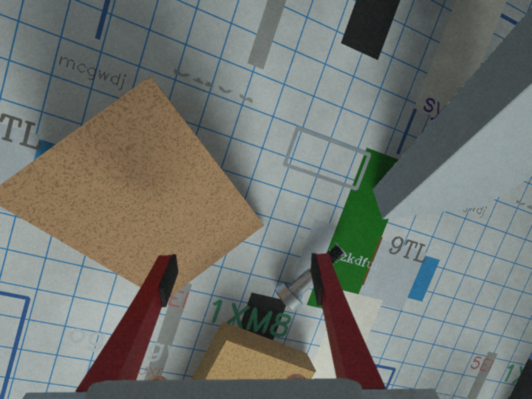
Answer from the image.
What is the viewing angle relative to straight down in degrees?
17 deg
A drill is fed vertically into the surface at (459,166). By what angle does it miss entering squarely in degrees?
52 deg
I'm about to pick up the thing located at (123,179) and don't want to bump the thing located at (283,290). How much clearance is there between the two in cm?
4 centimetres
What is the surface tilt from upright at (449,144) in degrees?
0 deg
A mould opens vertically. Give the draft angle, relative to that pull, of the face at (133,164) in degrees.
59 deg
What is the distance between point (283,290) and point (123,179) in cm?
12 centimetres
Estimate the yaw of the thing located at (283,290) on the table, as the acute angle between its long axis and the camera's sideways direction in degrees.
41 deg
